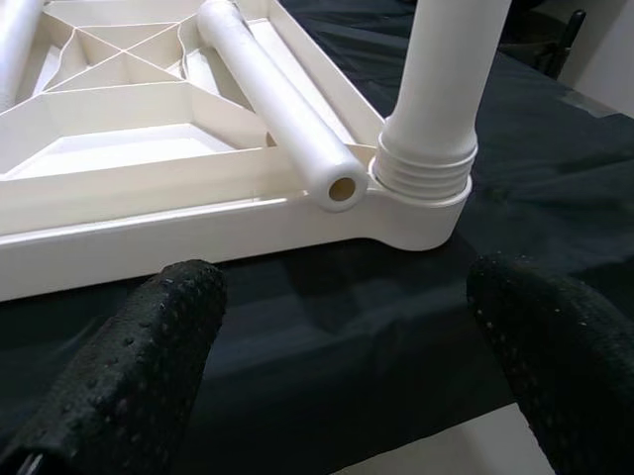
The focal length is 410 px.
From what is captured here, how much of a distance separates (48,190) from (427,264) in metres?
0.195

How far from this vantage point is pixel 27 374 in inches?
6.56

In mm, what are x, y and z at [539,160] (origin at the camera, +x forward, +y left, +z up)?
(286, -159, 56)

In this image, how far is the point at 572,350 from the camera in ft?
0.211

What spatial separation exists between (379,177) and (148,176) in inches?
4.58

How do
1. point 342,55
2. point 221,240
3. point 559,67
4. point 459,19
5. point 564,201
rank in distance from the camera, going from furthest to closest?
point 559,67 → point 342,55 → point 564,201 → point 221,240 → point 459,19

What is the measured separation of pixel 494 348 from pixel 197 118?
0.878 feet

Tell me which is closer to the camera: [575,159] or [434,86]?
[434,86]

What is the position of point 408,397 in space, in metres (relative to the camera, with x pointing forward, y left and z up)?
(0.206, -0.047, -0.082)

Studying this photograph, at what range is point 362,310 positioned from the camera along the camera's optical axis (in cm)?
19.1

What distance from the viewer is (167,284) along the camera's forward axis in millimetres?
77

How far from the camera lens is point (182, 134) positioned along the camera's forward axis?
288 millimetres

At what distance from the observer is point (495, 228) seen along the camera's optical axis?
23.1 cm

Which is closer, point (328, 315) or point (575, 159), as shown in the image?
point (328, 315)

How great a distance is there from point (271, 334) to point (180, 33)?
30.0 centimetres

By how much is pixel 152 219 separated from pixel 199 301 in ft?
0.368

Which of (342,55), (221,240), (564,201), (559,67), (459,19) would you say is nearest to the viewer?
(459,19)

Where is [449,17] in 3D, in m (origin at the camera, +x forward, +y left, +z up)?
(0.155, -0.051, 0.086)

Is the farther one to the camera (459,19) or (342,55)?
(342,55)

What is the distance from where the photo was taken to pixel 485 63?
0.169 m

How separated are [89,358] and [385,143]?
0.169m

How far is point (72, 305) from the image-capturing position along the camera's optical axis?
190 mm

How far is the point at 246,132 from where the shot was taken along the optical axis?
10.23 inches
